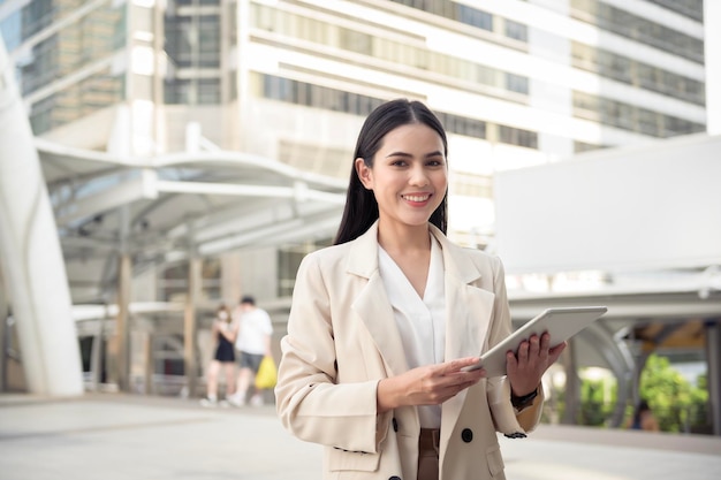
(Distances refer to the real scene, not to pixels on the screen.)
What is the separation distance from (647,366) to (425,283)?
23239mm

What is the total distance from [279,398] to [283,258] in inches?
1500

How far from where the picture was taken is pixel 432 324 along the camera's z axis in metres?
2.10

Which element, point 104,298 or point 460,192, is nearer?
point 104,298

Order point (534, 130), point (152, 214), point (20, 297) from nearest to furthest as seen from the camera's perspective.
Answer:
point (20, 297), point (152, 214), point (534, 130)

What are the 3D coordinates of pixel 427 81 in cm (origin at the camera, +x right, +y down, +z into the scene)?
(216, -509, 3058)

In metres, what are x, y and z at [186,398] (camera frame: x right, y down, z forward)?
(-3.12, 2.84, 17.05)

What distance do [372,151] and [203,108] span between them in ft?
105

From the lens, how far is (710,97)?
1242 centimetres

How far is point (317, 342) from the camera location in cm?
208

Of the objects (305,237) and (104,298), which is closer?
(305,237)

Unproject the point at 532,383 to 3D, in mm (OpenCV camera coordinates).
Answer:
(370, 309, 2049)

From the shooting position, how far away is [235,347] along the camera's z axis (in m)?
14.0

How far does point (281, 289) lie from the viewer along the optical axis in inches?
1563

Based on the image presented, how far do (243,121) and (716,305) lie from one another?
1687 cm

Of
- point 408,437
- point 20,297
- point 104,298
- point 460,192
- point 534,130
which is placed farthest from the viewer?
point 534,130

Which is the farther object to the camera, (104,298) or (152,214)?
(104,298)

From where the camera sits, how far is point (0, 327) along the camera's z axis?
60.2 ft

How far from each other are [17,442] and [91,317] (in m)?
22.4

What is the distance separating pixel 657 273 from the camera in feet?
56.1

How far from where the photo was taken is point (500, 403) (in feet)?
7.01

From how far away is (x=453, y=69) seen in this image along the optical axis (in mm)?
34406

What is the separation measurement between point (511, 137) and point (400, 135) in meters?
44.3
